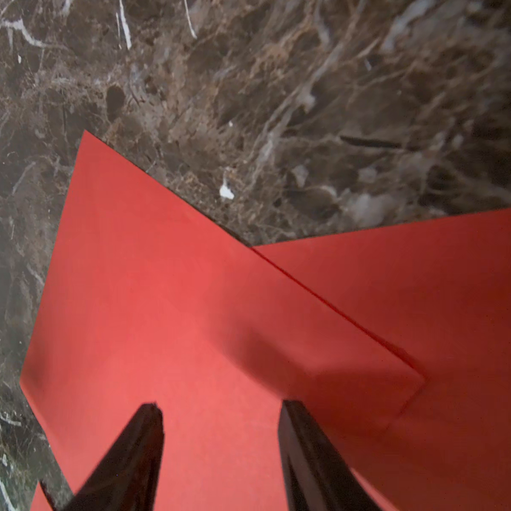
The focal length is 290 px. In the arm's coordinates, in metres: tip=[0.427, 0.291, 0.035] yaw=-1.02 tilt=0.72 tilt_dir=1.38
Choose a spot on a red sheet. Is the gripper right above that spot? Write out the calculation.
Red sheet: at (175, 320)
Spot straight below the gripper: (246, 395)
Offset right in the image ~ -0.037 m
Offset up in the image ~ 0.022 m
Image right, in the arm's axes = (cos(yaw), sin(yaw)) = (cos(-1.02), sin(-1.02)) = (0.523, -0.852)
Image up, in the arm's axes = (-sin(yaw), cos(yaw)) = (0.852, 0.523)
Move = offset right * image right + offset up * image up = -0.037 * (0.523, -0.852) + 0.022 * (0.852, 0.523) = (-0.001, 0.043) m
New position = tip + move = (0.427, 0.291) + (-0.001, 0.043) = (0.426, 0.334) m
Length of the move = sqrt((-0.001)**2 + 0.043**2) = 0.043 m
Lined up (within 0.02 m)? 0.043 >= 0.02, so no
